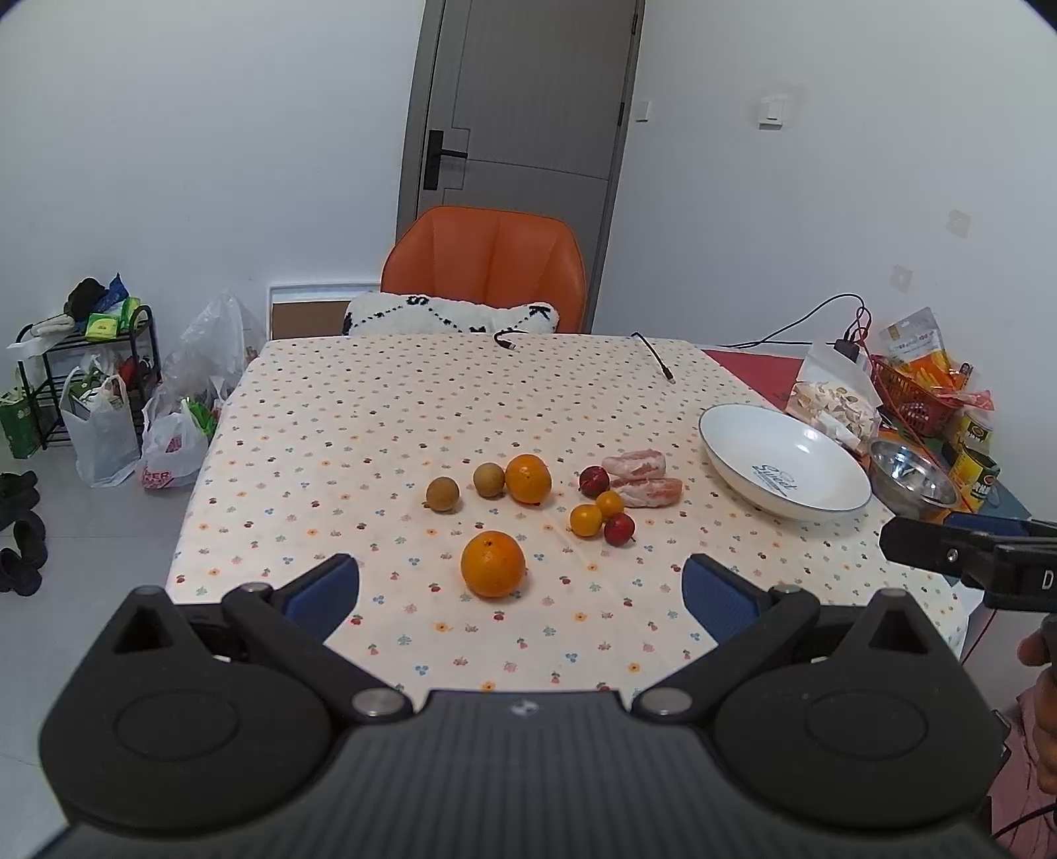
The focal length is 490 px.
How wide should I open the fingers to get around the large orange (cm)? 4.2cm
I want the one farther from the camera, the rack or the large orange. The rack
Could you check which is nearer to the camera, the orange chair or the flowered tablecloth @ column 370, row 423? The flowered tablecloth
